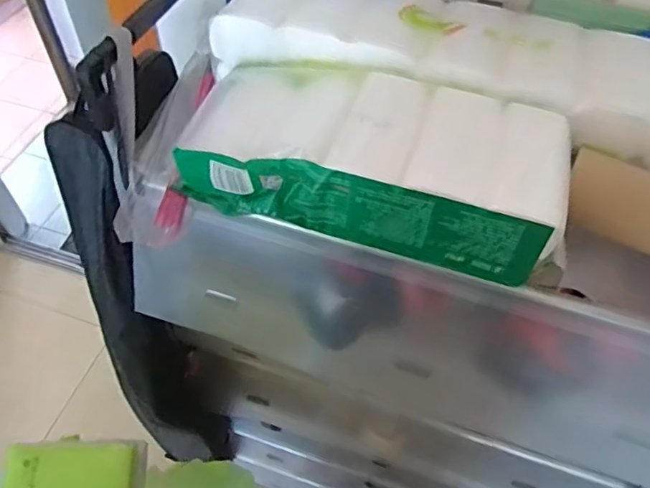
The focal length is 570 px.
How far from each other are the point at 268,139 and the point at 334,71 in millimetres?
117

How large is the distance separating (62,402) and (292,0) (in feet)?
4.617

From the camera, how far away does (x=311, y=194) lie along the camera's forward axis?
475 millimetres

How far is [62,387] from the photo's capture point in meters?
1.597

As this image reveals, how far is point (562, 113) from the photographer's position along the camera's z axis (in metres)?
0.499

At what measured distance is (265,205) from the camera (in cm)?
49.3

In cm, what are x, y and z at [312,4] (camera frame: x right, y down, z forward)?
(-1.2, -23.6, 55.8)

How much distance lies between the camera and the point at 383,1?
22.91 inches

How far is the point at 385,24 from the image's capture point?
0.550 m

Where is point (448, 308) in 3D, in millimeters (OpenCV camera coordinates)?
(118, 61, 542)

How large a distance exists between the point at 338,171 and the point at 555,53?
0.828 ft

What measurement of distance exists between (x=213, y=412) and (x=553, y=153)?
0.693 meters

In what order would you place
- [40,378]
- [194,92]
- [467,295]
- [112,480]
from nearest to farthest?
1. [112,480]
2. [467,295]
3. [194,92]
4. [40,378]

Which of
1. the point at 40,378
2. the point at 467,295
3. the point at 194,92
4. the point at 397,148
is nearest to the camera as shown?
the point at 397,148

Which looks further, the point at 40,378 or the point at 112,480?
the point at 40,378

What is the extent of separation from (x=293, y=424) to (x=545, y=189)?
729mm

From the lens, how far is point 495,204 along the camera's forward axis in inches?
17.16

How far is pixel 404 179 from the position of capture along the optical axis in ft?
1.470

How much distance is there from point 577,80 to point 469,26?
4.72 inches

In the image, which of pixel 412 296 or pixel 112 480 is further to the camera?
pixel 412 296

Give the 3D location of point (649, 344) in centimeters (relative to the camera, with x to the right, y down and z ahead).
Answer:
(28.6, 8.8, 49.9)

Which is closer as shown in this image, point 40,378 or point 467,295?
point 467,295

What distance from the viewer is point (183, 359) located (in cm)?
80.9
